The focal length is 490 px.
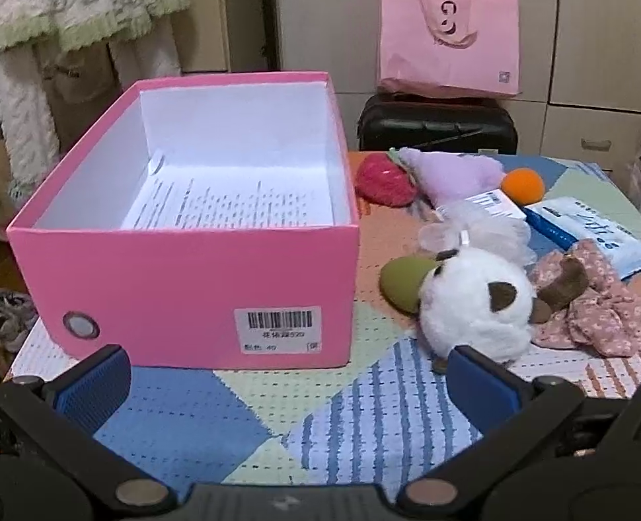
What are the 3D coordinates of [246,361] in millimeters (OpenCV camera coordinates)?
(-46, 64, 304)

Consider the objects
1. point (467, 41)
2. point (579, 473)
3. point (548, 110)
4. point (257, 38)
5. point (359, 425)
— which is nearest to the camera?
point (579, 473)

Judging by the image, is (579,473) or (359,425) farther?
(359,425)

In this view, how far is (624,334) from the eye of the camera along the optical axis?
0.987ft

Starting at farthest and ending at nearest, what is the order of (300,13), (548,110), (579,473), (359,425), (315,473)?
(548,110) → (300,13) → (359,425) → (315,473) → (579,473)

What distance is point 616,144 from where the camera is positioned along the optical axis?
119.1 cm

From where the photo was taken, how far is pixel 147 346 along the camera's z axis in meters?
0.29

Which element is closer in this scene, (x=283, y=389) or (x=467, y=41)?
(x=283, y=389)

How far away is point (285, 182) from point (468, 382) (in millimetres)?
398

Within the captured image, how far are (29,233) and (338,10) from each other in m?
1.00

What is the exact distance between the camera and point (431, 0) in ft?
3.11

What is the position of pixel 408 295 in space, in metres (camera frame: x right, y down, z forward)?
(0.060, 0.024, 0.337)

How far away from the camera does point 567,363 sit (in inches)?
11.91

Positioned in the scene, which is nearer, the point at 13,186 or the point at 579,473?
the point at 579,473

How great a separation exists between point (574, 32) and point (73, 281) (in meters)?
1.23

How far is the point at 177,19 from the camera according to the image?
1.18 meters

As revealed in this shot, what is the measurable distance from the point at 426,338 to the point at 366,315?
58 millimetres

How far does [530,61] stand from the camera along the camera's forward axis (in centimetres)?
107.6

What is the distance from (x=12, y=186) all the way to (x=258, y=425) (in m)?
1.17

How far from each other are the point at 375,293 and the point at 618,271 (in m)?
0.21

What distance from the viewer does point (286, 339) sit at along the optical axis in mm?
292

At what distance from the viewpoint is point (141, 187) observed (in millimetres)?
489

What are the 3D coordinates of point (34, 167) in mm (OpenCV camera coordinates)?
(-583, -186, 874)
